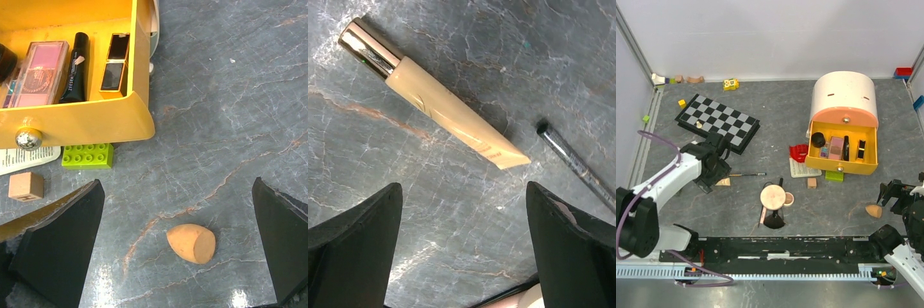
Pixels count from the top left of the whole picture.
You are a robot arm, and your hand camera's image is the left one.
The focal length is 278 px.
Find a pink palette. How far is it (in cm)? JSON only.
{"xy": [38, 73], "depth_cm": 29.9}
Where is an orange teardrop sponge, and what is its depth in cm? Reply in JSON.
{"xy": [193, 242], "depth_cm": 29.0}
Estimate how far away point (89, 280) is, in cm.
32.7
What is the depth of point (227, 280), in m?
0.309
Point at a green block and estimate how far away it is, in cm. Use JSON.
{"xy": [88, 156], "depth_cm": 36.6}
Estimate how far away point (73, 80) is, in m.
0.297
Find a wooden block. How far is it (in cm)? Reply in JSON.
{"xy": [26, 186], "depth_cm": 35.0}
